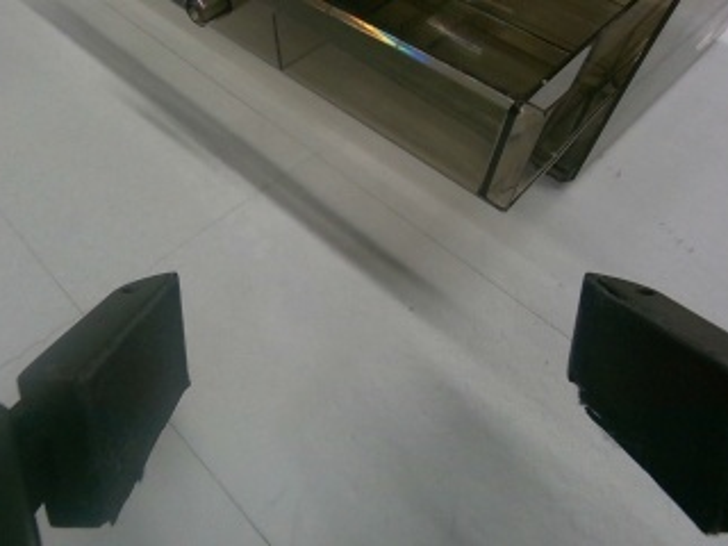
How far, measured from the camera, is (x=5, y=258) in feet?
0.477

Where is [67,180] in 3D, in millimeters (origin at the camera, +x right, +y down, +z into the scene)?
(-102, -32, 164)

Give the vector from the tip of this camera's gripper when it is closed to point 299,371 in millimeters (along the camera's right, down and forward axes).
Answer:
(-19, 20, 21)

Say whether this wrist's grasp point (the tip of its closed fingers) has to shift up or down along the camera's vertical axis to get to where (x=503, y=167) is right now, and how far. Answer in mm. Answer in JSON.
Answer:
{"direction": "up", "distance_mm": 30}

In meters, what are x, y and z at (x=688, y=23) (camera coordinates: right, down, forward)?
(0.095, -0.073, 0.151)

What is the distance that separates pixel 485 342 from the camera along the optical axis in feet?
0.467

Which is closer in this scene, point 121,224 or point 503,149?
point 503,149

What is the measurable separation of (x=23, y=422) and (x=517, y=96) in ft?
0.325

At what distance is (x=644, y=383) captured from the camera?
3.11 inches

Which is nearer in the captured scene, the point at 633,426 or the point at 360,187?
the point at 633,426

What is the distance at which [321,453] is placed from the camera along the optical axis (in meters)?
0.122

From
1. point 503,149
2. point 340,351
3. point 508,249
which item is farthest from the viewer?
point 508,249

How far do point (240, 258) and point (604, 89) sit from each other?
11.6 cm

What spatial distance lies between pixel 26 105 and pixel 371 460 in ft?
0.603

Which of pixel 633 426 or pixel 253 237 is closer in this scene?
pixel 633 426

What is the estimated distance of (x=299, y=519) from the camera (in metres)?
0.114

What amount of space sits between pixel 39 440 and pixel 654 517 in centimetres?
13.1

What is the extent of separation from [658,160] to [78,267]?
204mm

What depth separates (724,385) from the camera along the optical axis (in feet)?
0.215

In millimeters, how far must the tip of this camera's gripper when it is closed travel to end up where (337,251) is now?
46

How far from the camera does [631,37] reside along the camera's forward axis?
13.3 centimetres

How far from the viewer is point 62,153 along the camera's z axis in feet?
0.560

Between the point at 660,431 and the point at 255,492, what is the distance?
0.086m

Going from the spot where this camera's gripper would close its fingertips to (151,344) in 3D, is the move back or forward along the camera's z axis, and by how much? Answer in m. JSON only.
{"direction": "back", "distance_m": 0.037}

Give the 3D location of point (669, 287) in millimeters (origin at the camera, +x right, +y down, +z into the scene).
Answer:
(94, 5, 158)

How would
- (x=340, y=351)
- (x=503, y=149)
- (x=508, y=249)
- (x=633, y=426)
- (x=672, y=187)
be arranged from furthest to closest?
(x=672, y=187) → (x=508, y=249) → (x=340, y=351) → (x=503, y=149) → (x=633, y=426)

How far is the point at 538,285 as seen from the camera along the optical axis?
6.06 inches
